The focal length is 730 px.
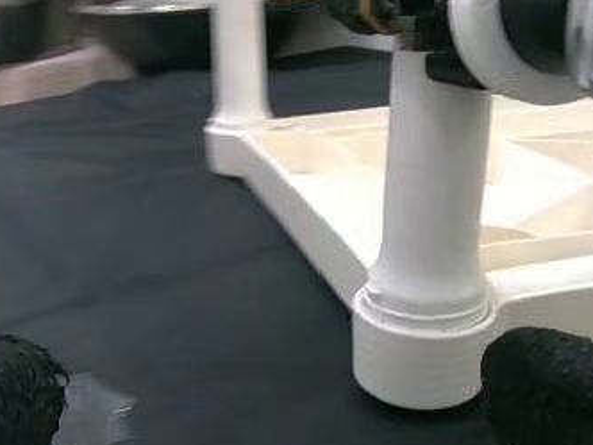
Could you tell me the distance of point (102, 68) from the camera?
3.989 ft

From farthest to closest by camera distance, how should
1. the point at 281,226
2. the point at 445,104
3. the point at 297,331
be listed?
the point at 281,226
the point at 297,331
the point at 445,104

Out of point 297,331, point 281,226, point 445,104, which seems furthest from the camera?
point 281,226

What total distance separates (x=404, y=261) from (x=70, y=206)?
307 mm

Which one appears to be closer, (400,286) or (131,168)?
(400,286)

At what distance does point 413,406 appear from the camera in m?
0.260

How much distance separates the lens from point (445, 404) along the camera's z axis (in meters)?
0.260

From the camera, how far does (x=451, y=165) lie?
23.3 cm

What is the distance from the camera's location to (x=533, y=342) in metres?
0.096

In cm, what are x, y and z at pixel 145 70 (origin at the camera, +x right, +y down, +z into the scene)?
(-21.1, -21.0, 102.3)

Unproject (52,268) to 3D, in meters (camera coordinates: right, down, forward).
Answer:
(-0.137, 0.026, 0.397)

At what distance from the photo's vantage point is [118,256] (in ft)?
1.353

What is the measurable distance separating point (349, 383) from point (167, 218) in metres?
0.214

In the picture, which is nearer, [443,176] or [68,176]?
[443,176]

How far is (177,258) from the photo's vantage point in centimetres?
40.9

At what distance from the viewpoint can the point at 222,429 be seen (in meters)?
0.261

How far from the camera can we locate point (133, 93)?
816 millimetres

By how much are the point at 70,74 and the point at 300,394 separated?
3.426 ft

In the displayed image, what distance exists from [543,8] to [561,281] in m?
0.124

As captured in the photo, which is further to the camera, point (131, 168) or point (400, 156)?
point (131, 168)

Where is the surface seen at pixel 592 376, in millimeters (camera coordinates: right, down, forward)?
(33, 17, 83)

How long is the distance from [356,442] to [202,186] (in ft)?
0.973

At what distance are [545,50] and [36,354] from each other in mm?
137
